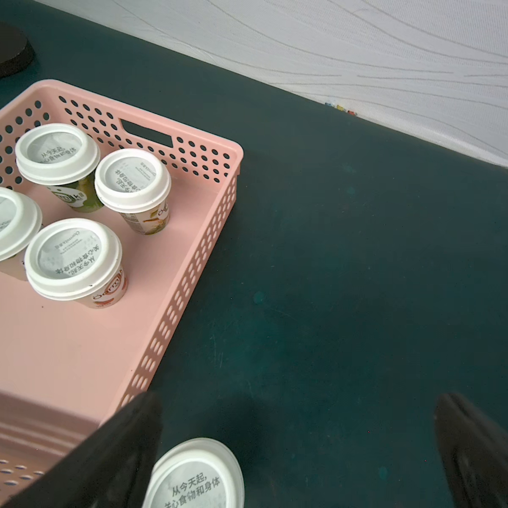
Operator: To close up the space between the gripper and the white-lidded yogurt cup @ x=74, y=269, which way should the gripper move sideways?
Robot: left
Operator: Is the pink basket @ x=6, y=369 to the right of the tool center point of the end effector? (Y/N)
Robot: N
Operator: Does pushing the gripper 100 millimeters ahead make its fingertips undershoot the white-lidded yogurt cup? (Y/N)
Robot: Y
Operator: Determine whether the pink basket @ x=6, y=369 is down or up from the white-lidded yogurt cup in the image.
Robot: down
